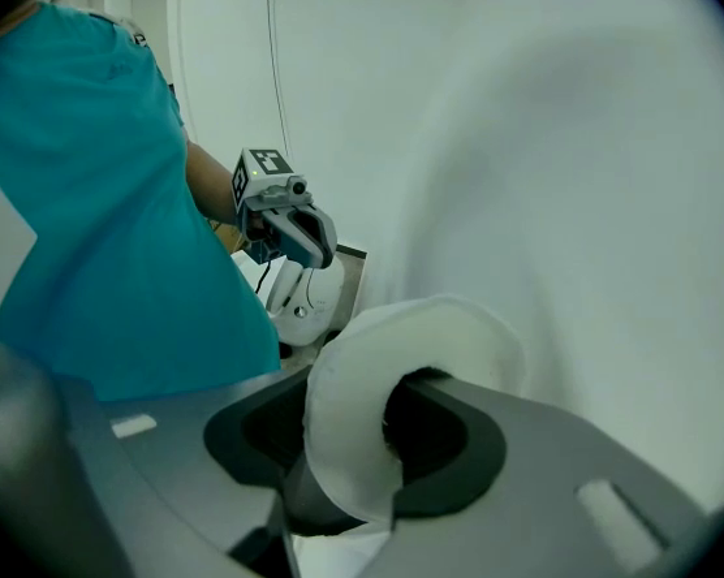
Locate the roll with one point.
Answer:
[353,399]

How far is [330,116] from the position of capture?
0.735 m

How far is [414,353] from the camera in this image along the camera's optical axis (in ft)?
0.266

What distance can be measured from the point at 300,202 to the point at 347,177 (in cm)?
88.3

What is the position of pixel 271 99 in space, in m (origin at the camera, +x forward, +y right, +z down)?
(0.647, -0.436, -0.890)

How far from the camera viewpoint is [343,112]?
2.328ft

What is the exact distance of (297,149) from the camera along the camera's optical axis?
2.955ft

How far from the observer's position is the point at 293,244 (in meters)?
0.203

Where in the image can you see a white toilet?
(301, 300)

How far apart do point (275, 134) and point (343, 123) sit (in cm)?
36.8

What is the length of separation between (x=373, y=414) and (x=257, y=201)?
0.246 m

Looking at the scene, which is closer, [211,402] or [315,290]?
[211,402]

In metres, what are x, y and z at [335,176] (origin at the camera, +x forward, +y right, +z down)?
(0.989, -0.150, -0.624)

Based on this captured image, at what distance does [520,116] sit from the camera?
0.497 ft

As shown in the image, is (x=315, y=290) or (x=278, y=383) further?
(x=315, y=290)

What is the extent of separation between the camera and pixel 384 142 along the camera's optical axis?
2.573 feet

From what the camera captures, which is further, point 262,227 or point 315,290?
point 315,290

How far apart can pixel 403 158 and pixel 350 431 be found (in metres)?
1.037

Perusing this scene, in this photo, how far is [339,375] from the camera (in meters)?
0.078
